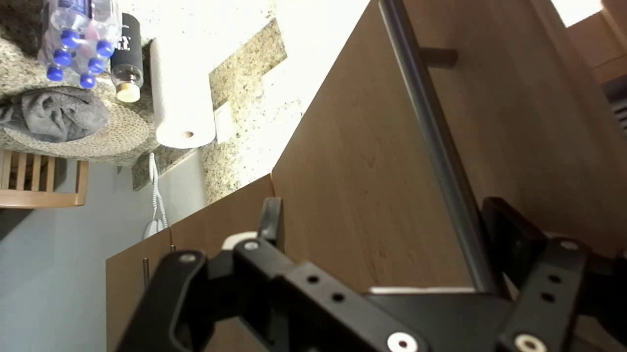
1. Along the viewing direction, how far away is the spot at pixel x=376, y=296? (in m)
around 0.096 m
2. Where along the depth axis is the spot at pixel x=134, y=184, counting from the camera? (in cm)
around 145.2 cm
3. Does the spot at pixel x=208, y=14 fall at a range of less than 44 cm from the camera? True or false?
false
